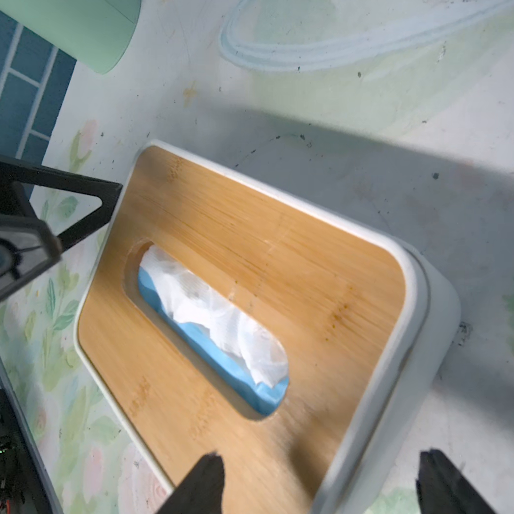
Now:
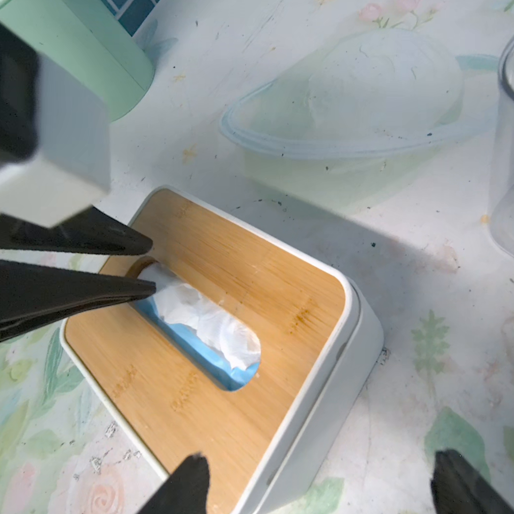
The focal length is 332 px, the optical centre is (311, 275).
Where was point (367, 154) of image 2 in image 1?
[416, 40]
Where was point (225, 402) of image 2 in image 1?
[249, 434]
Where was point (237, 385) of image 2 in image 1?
[267, 407]
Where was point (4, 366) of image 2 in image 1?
[60, 352]
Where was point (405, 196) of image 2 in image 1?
[479, 94]
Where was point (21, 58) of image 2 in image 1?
moved
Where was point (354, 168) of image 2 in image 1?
[397, 66]
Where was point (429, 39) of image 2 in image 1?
out of view
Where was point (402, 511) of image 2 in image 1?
out of view
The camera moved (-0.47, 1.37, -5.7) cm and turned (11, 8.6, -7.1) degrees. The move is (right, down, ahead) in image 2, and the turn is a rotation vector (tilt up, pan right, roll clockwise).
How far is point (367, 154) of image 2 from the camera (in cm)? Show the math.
Match in image 1: (416, 40)
Lens distortion: small, but non-square pixels can throw off triangulation
Depth by eye: about 26.9 cm
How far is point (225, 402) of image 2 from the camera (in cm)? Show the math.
Match in image 1: (249, 434)
Lens distortion: small, but non-square pixels can throw off triangulation
Depth by eye: about 15.6 cm
